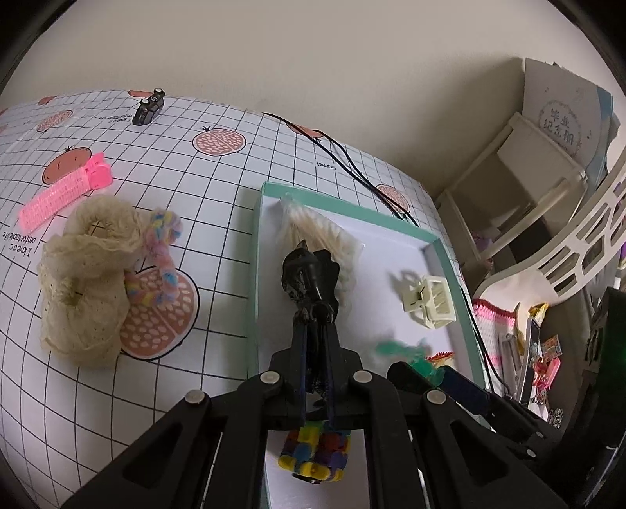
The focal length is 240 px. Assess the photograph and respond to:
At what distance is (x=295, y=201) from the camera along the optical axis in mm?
206

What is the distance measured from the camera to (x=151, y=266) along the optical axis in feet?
0.482

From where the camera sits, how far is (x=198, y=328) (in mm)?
143

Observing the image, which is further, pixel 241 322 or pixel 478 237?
pixel 478 237

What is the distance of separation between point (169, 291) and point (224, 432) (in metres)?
0.098

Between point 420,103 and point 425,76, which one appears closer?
point 425,76

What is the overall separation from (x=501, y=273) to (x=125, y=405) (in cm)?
44.2

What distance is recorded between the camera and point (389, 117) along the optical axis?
1.205 ft

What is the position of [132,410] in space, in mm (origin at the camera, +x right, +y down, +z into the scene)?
(-108, 84, 95)

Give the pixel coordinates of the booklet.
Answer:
(563, 114)

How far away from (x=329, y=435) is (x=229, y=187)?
22.3 cm

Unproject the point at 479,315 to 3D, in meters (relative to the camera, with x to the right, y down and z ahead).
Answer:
(0.258, 0.071, 0.302)

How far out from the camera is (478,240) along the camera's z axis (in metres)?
0.465

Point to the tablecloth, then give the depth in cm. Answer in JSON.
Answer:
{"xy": [219, 188], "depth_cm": 21.1}

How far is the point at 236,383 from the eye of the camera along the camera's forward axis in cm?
13.5

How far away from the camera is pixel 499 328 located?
1.074 feet

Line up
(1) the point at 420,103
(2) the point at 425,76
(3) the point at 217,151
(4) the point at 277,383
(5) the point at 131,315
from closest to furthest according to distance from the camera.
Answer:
(4) the point at 277,383
(5) the point at 131,315
(3) the point at 217,151
(2) the point at 425,76
(1) the point at 420,103

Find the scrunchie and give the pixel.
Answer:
(84, 278)

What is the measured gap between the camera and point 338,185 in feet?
0.973

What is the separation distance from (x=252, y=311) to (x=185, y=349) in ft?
0.169
